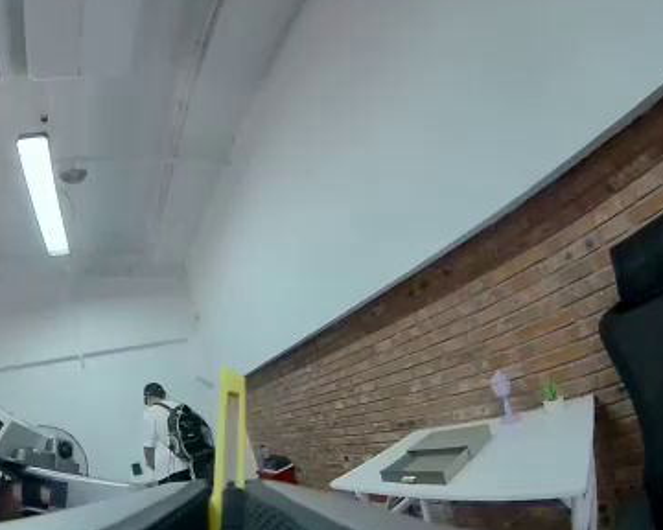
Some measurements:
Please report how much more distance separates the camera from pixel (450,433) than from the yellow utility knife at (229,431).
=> Pixel (450,433) is 0.81 m farther back.
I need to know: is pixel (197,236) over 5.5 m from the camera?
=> no
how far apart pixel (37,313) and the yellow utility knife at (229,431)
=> Just about 3.18 m.
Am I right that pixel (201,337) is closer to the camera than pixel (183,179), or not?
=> no
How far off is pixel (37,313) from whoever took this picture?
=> I'd estimate 1.69 m.
